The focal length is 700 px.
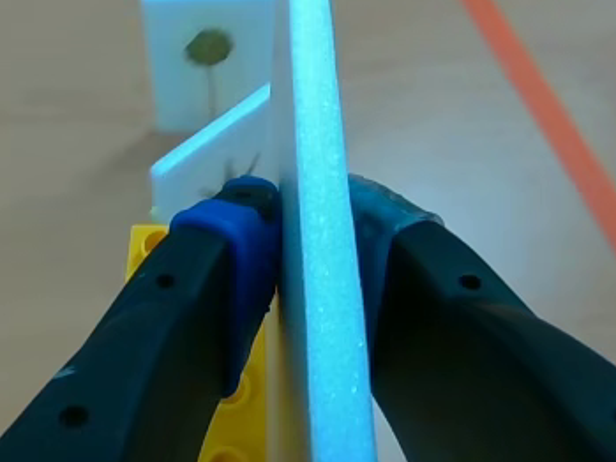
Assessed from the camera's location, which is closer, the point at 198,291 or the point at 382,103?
the point at 198,291

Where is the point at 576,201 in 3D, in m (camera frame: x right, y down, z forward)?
(0.130, -0.015, 0.351)

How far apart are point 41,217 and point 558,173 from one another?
25.3 centimetres

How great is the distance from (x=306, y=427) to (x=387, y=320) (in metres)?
0.029

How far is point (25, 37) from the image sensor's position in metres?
0.364

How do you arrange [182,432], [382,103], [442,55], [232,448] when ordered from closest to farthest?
[182,432] → [232,448] → [382,103] → [442,55]

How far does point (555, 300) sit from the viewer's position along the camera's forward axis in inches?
12.56

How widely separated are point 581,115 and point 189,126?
8.29 inches

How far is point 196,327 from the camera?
92 millimetres

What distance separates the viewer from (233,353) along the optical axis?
11.5 centimetres

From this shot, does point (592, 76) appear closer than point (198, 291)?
No

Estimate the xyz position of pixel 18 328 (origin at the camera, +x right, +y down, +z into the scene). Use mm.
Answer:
(-119, 40, 279)

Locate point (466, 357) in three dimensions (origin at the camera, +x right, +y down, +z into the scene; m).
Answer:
(0.019, 0.015, 0.088)

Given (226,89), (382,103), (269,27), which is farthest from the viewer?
(382,103)

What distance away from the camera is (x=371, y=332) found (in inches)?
4.37

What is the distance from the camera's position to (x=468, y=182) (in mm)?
349

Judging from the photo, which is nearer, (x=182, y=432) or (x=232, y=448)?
(x=182, y=432)

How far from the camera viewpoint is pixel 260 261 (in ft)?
0.369

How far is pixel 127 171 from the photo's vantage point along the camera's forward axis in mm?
325

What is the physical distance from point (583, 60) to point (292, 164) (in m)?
0.354

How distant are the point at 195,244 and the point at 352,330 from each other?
0.029 meters

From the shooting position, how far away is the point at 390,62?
387 mm

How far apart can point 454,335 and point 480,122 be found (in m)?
0.299
